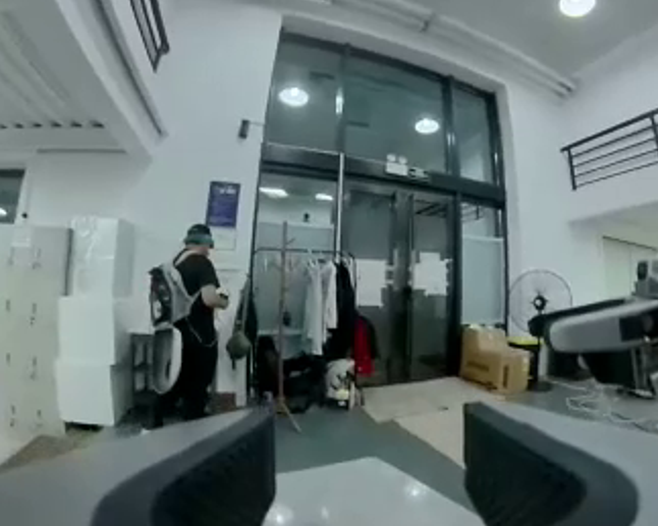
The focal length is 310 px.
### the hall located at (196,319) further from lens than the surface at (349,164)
No

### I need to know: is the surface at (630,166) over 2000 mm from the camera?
Yes

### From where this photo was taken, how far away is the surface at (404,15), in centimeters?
About 346.3 cm from the camera.

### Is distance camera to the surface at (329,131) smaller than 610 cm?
Yes

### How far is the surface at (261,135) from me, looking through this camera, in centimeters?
Maybe 313.8 cm.

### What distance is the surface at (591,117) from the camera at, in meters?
Looks like 3.788 m.

